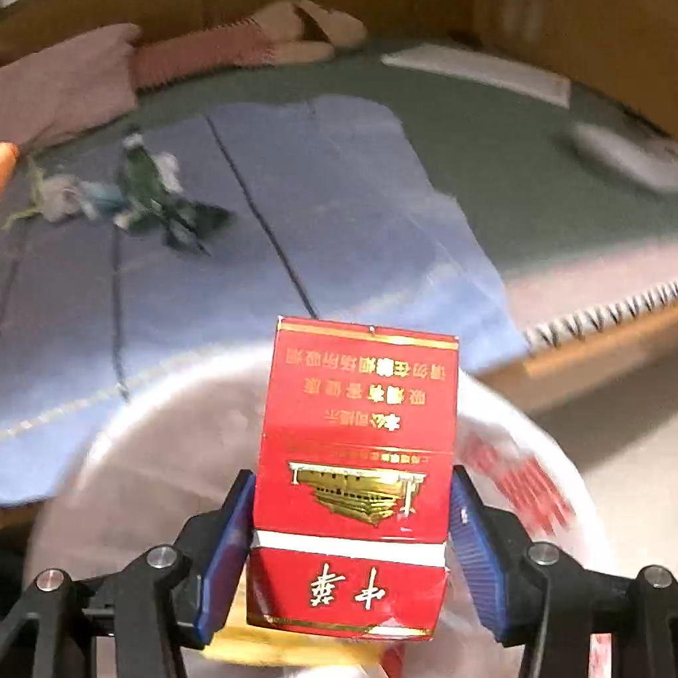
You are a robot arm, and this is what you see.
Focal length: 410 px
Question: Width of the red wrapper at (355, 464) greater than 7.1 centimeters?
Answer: Nope.

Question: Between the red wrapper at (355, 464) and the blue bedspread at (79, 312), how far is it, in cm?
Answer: Just about 35.5 centimeters.

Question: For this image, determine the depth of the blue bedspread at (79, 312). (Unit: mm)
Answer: Its depth is about 326 millimeters.

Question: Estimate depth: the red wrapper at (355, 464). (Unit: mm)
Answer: 106 millimeters.

